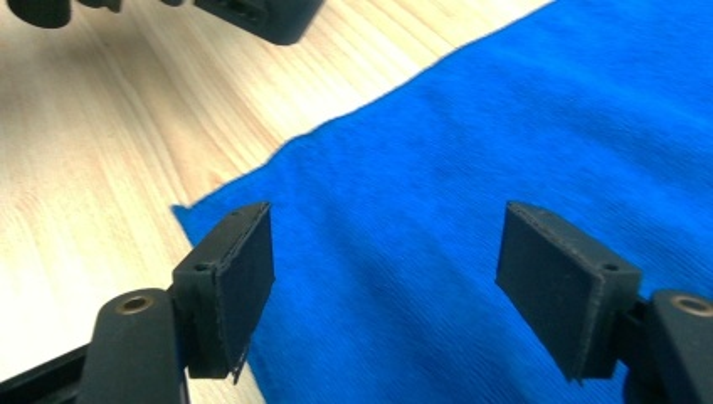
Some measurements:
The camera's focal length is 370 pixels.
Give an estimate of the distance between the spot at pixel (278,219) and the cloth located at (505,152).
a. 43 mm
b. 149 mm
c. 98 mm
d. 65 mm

c

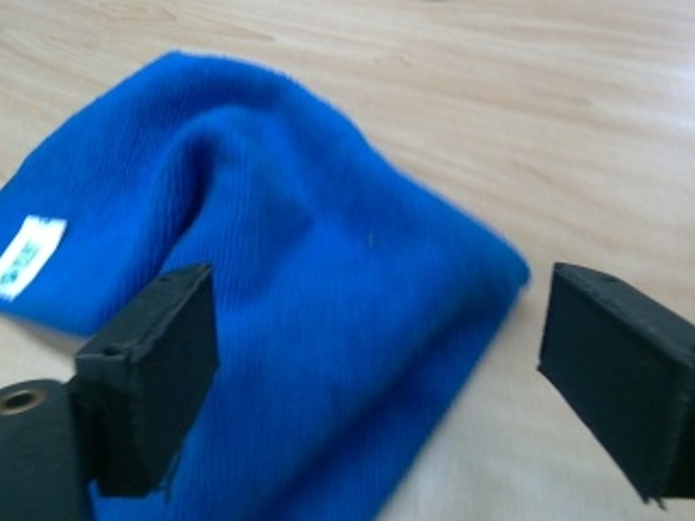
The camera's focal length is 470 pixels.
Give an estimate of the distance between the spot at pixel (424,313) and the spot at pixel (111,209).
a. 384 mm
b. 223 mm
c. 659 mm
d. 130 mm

d

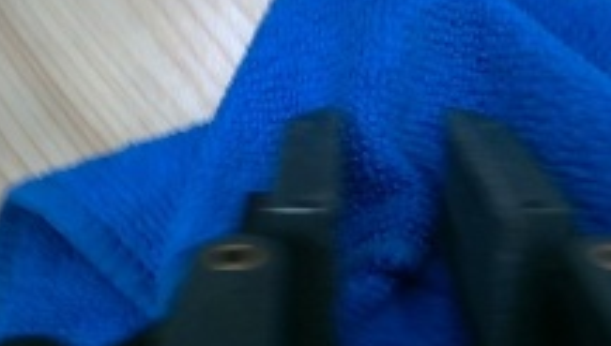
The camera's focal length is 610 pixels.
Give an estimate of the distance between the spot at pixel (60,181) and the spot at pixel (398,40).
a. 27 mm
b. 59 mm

b

